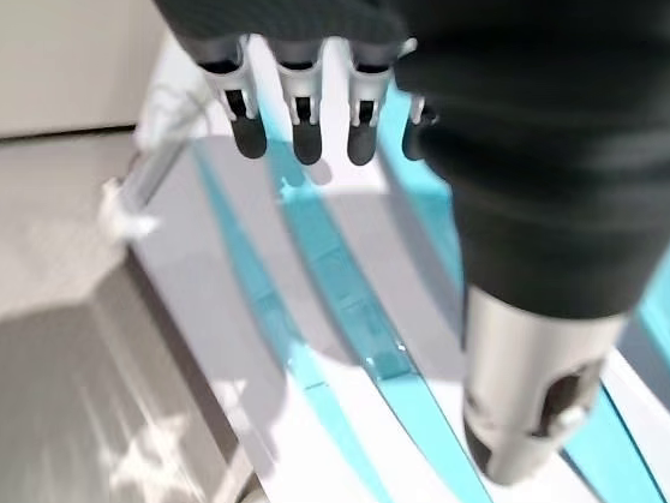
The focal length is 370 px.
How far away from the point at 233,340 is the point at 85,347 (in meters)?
0.29

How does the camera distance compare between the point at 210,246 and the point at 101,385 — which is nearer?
the point at 210,246

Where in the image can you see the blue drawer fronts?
[352, 312]

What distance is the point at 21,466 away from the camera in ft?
1.38

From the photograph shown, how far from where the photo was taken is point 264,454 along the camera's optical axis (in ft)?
1.24

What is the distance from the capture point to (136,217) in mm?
436

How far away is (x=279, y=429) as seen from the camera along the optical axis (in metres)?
0.35

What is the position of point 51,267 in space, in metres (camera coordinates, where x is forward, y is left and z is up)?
(0.536, 0.408, -0.024)

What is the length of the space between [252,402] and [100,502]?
0.28 m

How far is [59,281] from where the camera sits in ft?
1.75

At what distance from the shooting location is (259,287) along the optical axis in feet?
1.04

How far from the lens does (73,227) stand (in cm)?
57.6

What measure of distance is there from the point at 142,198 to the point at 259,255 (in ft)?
0.65

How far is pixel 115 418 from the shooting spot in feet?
1.62

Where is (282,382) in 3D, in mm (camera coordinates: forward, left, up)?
(328, 48, -120)

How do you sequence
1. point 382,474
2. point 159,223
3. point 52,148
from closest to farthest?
point 382,474 → point 159,223 → point 52,148

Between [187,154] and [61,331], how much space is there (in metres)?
0.35
